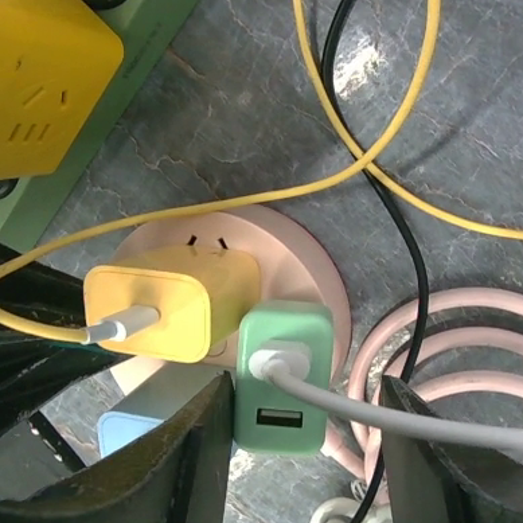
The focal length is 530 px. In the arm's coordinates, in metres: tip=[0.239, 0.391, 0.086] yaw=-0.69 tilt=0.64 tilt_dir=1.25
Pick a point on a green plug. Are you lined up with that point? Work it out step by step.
Green plug: at (273, 422)
Where the gripper would land if it went straight down: (308, 389)
Error right in the picture: about -0.006 m
Error up in the picture: about -0.007 m
Picture right, in the arm's axes = (cos(yaw), sin(yaw)) = (cos(-0.69), sin(-0.69)) = (0.771, -0.637)
Picture up, in the arm's axes = (-sin(yaw), cos(yaw)) = (0.637, 0.771)
Move = error right * picture right + error up * picture up = -0.006 * (0.771, -0.637) + (-0.007) * (0.637, 0.771) = (-0.009, -0.002) m
Goal = tip + move = (0.239, 0.391) + (-0.009, -0.002) = (0.230, 0.389) m
Distance to move = sqrt((-0.009)^2 + (-0.002)^2) = 0.009 m
Lined up (within 0.02 m)? 0.009 < 0.02, so yes
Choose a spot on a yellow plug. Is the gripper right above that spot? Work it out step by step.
Yellow plug: at (202, 288)
Where the gripper would land if it went straight down: (308, 389)
Error right in the picture: about -0.031 m
Error up in the picture: about 0.027 m
Picture right, in the arm's axes = (cos(yaw), sin(yaw)) = (cos(-0.69), sin(-0.69)) = (0.771, -0.637)
Picture up, in the arm's axes = (-sin(yaw), cos(yaw)) = (0.637, 0.771)
Move = error right * picture right + error up * picture up = -0.031 * (0.771, -0.637) + 0.027 * (0.637, 0.771) = (-0.007, 0.041) m
Goal = tip + move = (0.239, 0.391) + (-0.007, 0.041) = (0.232, 0.432) m
Distance to move = sqrt((-0.007)^2 + 0.041^2) = 0.042 m
Lined up (within 0.02 m)? 0.042 >= 0.02, so no
